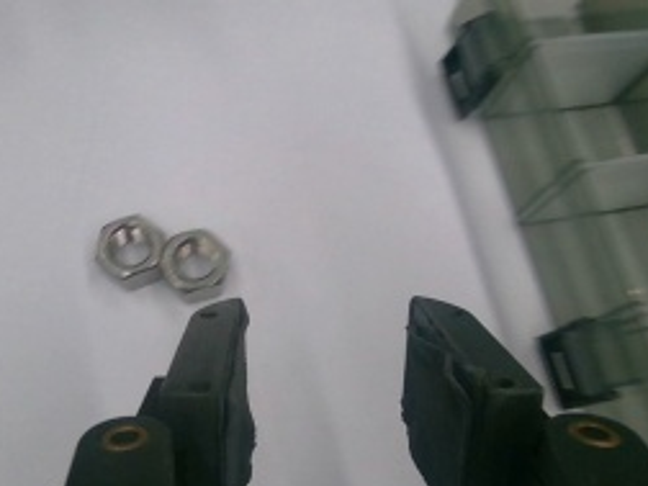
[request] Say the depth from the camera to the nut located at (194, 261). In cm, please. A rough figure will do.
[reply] 19 cm
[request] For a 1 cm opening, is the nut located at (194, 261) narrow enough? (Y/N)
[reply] N
